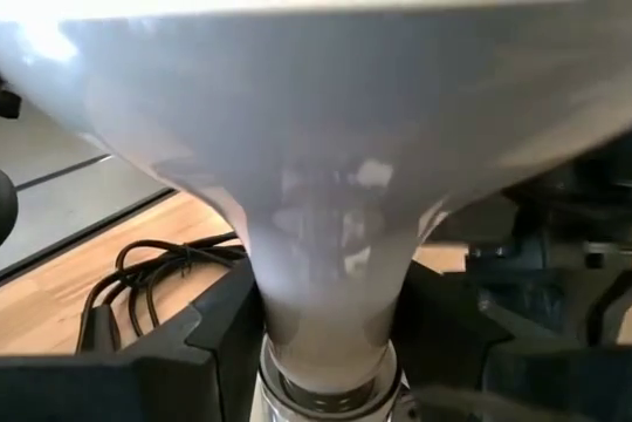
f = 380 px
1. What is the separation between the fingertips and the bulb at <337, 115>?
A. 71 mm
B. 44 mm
A. 71 mm
